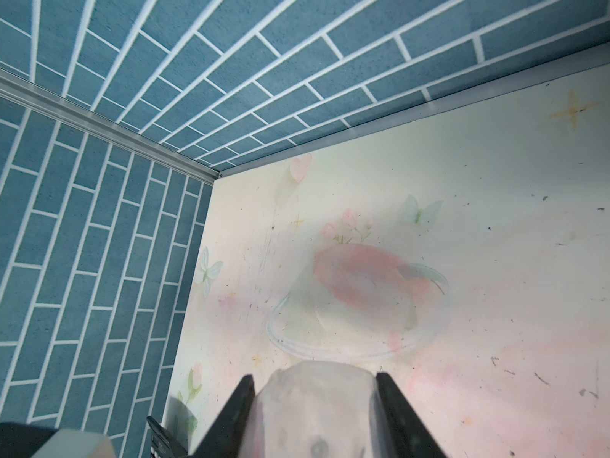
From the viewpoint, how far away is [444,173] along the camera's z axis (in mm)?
285

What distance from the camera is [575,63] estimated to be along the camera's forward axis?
237mm

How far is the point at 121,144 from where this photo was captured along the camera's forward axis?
57.5cm

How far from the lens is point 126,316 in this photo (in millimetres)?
579

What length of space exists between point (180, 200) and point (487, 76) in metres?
0.653

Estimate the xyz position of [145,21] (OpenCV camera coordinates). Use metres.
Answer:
(-0.181, -0.220, 0.309)

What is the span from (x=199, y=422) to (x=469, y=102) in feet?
2.088

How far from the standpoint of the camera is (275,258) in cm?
44.2

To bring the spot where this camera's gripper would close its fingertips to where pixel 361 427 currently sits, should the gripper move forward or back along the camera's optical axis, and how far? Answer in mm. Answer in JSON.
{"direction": "back", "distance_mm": 19}

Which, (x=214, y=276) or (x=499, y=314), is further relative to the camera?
(x=214, y=276)

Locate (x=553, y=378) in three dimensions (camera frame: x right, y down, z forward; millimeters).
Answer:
(192, 107, 187)

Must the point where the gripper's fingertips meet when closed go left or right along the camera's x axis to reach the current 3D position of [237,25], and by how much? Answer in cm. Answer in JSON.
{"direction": "left", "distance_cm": 7.4}

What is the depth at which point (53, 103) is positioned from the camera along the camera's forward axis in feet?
1.617

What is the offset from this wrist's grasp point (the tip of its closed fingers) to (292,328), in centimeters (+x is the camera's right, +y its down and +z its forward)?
(-2.0, 8.4, 28.7)

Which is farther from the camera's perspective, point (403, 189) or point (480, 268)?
point (403, 189)

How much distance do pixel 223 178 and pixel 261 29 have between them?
0.396 metres

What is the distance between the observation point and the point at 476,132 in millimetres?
273

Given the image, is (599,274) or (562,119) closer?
(599,274)

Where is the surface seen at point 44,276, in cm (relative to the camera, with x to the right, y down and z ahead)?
(-48.2, 8.3, 49.0)

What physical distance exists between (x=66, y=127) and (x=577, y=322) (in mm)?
789

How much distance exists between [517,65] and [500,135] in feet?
0.267

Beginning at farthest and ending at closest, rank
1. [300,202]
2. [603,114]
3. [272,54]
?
1. [300,202]
2. [272,54]
3. [603,114]

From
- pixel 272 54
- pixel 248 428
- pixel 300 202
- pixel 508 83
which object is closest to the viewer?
pixel 248 428

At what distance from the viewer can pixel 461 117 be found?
288mm

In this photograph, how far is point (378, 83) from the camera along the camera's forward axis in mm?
331

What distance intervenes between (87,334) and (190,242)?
0.270 metres

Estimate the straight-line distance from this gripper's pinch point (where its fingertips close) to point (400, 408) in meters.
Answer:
0.033
